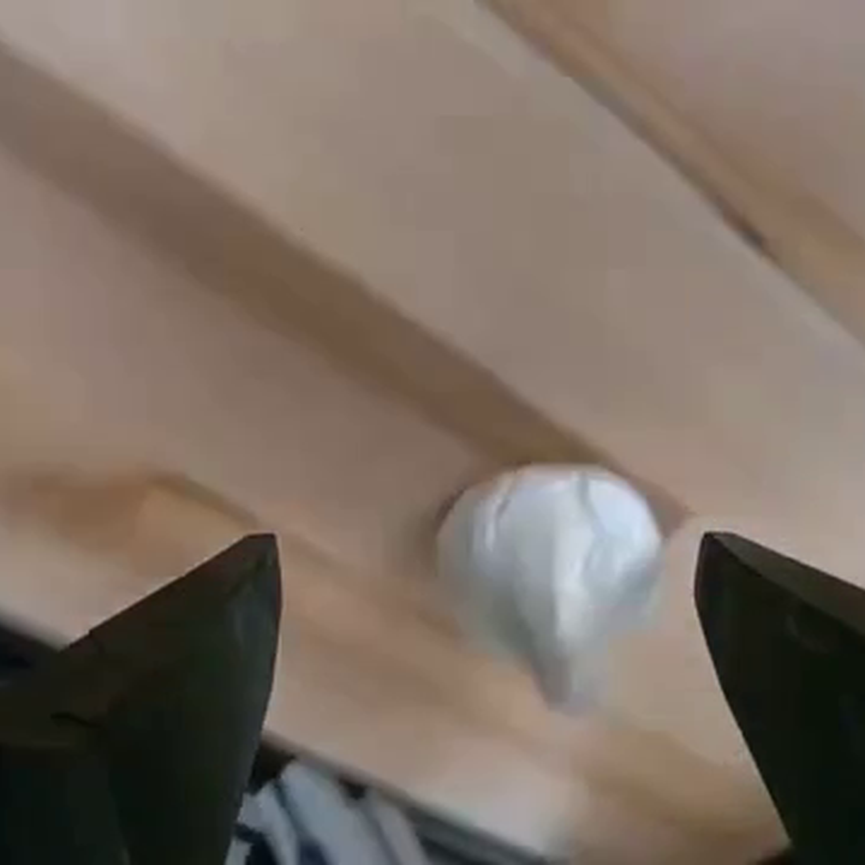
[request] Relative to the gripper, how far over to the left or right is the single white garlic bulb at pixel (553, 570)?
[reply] right by 6mm
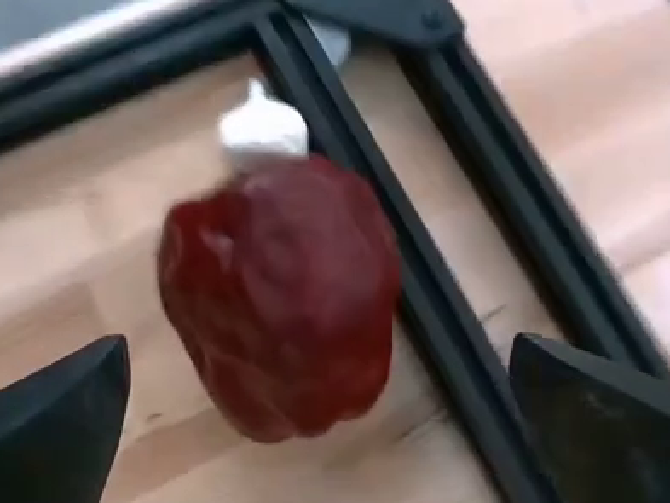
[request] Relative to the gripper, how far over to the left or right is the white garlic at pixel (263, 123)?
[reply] left by 17mm
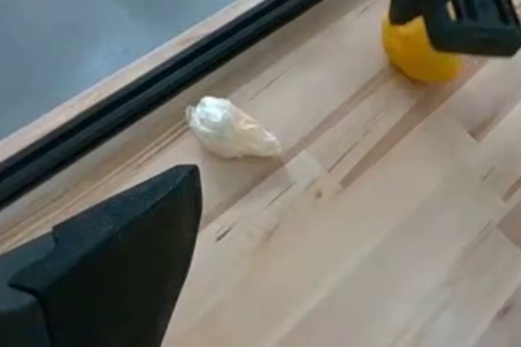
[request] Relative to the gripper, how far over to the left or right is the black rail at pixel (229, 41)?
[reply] left by 98mm
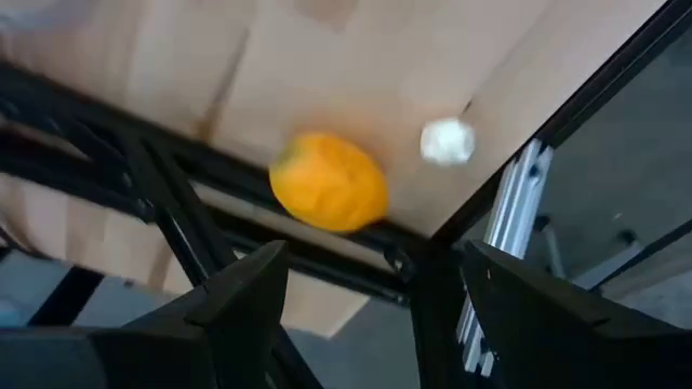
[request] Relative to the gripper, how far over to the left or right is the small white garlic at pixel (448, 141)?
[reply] right by 51mm
